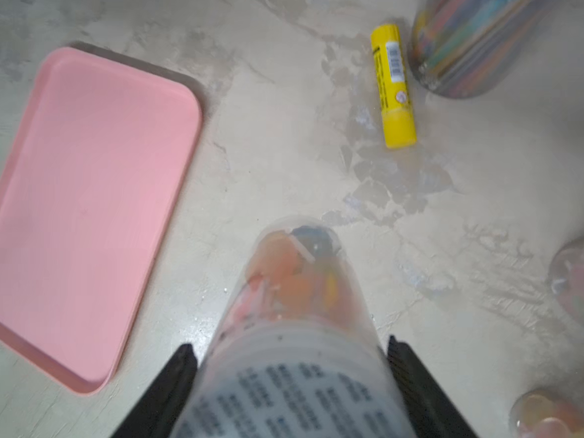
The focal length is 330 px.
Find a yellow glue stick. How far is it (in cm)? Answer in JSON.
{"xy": [385, 38], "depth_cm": 28.9}
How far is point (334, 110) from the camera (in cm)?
31.7
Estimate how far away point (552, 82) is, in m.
0.28
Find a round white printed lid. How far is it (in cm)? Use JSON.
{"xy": [352, 427], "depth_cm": 5.8}
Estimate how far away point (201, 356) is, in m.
0.32
